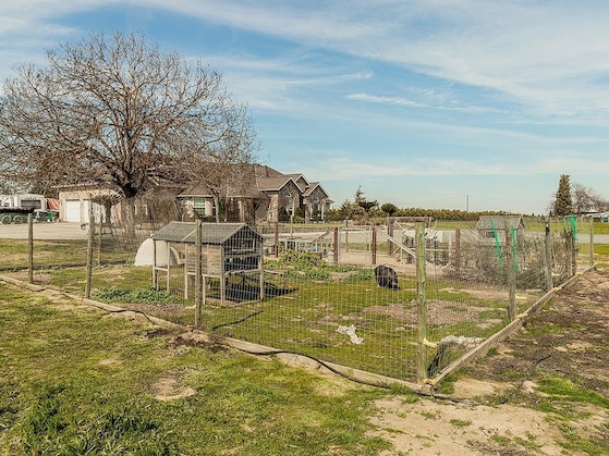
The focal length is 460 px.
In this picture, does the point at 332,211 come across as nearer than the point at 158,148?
No

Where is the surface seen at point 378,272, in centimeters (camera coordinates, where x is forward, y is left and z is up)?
(1160, -185, -112)

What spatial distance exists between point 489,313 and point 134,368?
5731 millimetres

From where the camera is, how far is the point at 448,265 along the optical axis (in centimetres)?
1112

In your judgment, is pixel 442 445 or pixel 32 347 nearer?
pixel 442 445

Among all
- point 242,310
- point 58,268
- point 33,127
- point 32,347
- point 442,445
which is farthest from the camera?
point 33,127

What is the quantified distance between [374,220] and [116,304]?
931 inches

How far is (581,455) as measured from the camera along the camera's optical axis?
11.5 feet

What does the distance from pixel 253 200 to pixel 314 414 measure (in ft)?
88.6

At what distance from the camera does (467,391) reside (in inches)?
193

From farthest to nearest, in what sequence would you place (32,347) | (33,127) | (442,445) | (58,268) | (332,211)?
(332,211) > (33,127) > (58,268) > (32,347) > (442,445)

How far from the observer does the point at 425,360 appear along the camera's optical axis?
193 inches

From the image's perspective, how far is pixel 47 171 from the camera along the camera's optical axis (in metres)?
18.6

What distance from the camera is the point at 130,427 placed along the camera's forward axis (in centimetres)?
378

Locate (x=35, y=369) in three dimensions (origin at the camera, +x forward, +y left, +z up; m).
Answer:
(5.22, 3.08, -1.62)

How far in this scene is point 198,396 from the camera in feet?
14.9

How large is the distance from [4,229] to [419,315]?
3092cm

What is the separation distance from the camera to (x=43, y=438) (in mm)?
3599

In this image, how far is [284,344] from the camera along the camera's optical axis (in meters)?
6.46

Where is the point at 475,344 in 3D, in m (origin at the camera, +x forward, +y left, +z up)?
(6.33, -2.33, -1.59)

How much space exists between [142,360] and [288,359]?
1.80 metres

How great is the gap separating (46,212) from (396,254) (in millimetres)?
41916

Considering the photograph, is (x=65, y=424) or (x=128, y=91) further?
(x=128, y=91)
